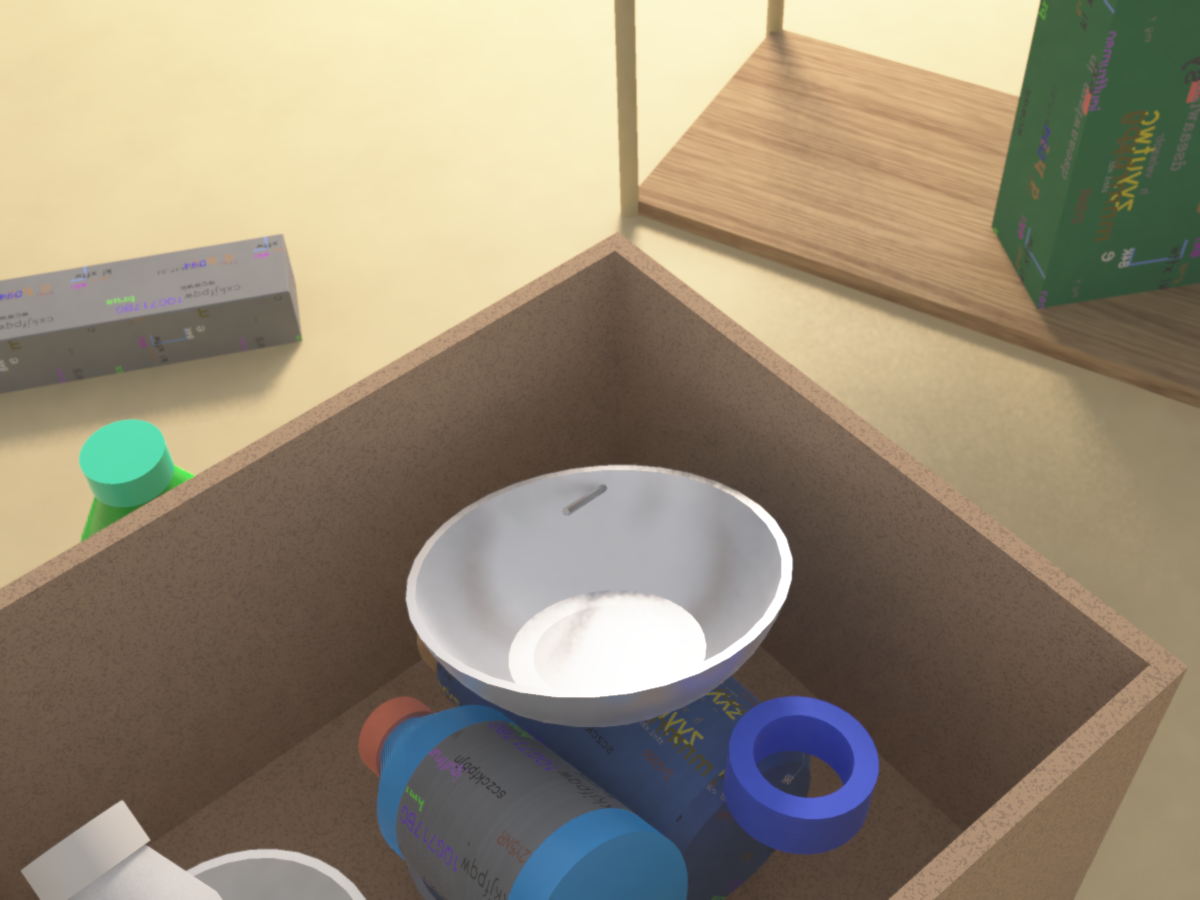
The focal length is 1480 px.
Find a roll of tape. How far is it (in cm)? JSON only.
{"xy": [788, 812], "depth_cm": 45.0}
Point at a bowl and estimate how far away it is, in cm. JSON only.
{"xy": [600, 593], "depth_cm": 53.5}
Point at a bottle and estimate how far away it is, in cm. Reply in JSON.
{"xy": [506, 813], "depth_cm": 45.1}
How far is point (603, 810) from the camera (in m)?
0.447
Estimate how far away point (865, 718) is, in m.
0.597
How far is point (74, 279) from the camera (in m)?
0.761
